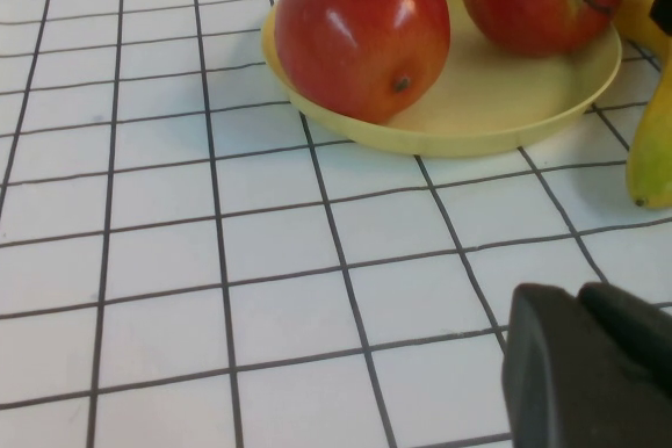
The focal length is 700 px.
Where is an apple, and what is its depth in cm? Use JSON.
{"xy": [361, 11], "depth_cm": 28.1}
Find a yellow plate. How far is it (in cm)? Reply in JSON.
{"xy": [495, 102], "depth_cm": 34.1}
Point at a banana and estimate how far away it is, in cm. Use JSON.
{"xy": [650, 156], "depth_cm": 26.7}
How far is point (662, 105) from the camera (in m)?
0.27
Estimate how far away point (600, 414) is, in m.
0.07
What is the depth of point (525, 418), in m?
0.10
